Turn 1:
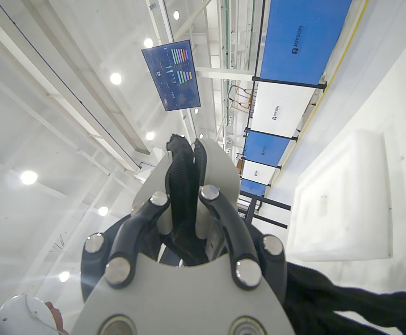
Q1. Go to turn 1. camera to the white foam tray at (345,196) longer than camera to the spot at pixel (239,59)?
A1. no

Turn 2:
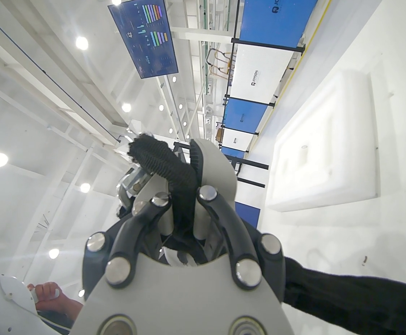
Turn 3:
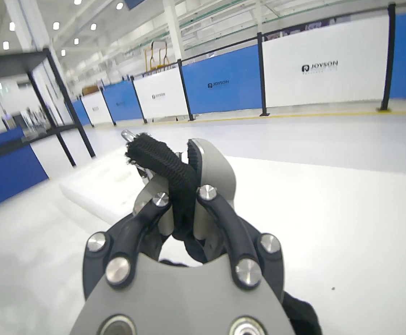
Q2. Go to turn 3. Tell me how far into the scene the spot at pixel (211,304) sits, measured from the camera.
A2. ~0.05 m

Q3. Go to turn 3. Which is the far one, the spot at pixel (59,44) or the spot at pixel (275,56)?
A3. the spot at pixel (59,44)

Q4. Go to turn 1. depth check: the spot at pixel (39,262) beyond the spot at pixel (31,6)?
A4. yes

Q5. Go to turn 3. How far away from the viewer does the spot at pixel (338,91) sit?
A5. ~2.34 m

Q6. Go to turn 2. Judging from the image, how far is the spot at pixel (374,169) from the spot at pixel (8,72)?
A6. ~4.69 m

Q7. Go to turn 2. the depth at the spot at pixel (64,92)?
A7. ~3.16 m

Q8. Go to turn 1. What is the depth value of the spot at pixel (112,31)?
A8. ~3.13 m

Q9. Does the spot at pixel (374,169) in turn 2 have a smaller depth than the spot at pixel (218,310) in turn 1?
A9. no

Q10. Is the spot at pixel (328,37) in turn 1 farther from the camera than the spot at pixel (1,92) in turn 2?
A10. no

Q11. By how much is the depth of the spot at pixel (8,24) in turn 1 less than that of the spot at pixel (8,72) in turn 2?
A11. 0.54 m

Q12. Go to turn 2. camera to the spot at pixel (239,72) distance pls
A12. ~3.24 m

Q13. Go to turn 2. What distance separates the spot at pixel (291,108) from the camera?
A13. ~2.65 m

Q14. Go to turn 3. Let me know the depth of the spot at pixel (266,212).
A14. ~0.29 m

